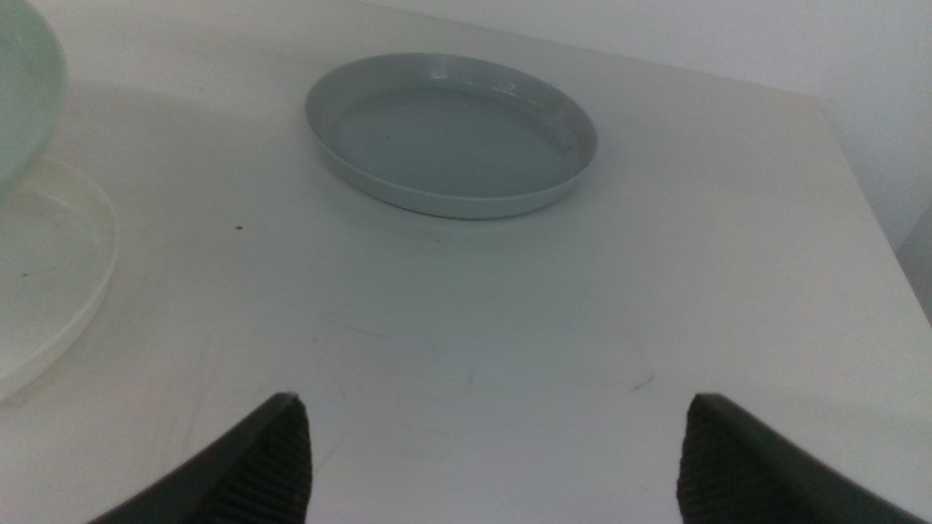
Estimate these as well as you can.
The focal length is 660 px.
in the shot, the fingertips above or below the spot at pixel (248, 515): above
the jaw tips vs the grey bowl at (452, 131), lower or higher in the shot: lower
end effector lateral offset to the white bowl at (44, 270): left 7.6 inches
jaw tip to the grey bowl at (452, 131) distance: 13.5 inches
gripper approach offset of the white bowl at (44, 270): 6.8 inches
